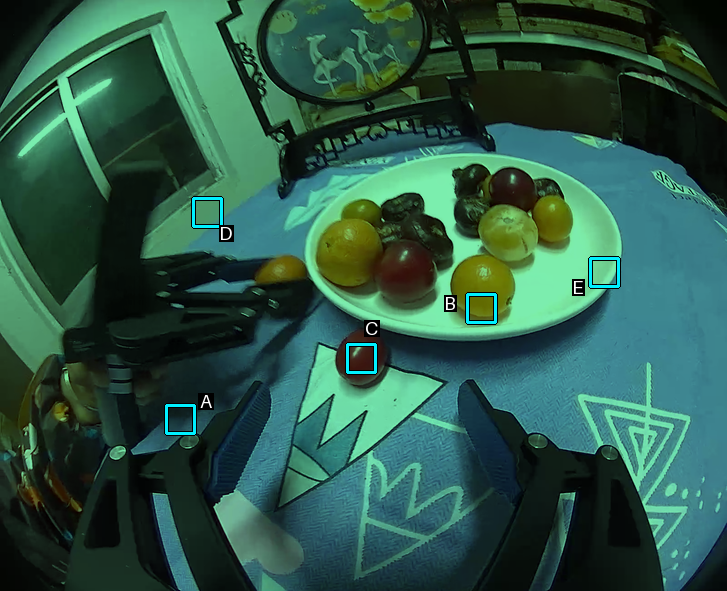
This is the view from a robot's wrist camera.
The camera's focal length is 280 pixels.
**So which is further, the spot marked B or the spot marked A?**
the spot marked A

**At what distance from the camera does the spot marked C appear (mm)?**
around 145 millimeters

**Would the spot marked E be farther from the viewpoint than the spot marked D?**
no

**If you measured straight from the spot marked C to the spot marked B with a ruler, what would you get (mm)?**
around 69 millimeters

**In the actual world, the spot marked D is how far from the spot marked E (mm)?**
around 1443 millimeters

